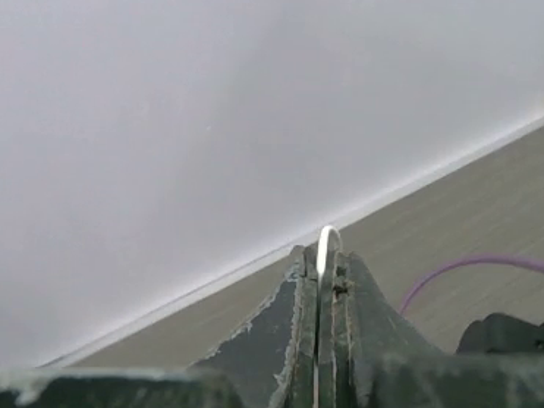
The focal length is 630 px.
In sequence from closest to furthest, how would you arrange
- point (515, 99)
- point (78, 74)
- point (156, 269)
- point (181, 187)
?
1. point (78, 74)
2. point (181, 187)
3. point (156, 269)
4. point (515, 99)

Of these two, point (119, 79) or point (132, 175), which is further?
point (132, 175)

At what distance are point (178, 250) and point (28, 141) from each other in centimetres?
26.0

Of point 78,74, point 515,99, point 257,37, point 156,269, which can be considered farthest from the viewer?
point 515,99

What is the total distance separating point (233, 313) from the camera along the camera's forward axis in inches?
35.32

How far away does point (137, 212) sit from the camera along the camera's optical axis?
0.850 m

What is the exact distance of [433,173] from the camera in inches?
40.54

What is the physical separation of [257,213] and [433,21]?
1.237ft

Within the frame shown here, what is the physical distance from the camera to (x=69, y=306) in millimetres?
884

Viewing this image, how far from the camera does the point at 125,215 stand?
0.844 metres

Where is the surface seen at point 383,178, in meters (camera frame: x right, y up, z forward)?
(0.181, 0.042, 1.009)

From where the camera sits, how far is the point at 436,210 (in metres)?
0.958

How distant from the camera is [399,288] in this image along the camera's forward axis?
86.2cm

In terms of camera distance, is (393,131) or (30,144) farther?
(393,131)

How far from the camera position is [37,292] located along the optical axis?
0.852 m

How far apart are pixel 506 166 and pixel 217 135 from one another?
482 mm

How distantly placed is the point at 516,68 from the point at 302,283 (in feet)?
3.287

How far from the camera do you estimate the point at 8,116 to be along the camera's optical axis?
0.714 metres

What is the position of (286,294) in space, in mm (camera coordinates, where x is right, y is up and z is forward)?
(3, -16, 115)

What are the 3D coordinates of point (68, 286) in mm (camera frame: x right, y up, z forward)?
(-264, -108, 867)

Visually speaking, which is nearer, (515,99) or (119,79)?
(119,79)

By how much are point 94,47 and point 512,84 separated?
676 millimetres

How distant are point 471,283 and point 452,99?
1.026ft
